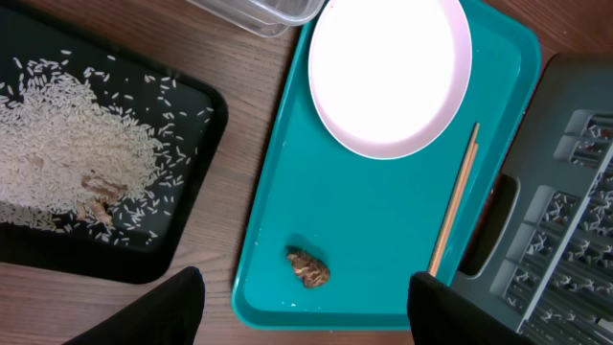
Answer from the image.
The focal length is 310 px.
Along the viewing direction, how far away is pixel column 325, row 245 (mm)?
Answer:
The range from the camera to pixel column 325, row 245 is 369 millimetres.
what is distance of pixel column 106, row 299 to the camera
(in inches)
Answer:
The camera sees pixel column 106, row 299 at a depth of 12.0 inches.
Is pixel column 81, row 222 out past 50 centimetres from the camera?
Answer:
No.
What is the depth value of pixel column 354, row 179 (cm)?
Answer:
The camera sees pixel column 354, row 179 at a depth of 35.6 centimetres.
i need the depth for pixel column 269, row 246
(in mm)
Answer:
From the viewpoint of this photo, pixel column 269, row 246 is 346 millimetres away.
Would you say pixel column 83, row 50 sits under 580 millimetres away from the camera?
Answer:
Yes.
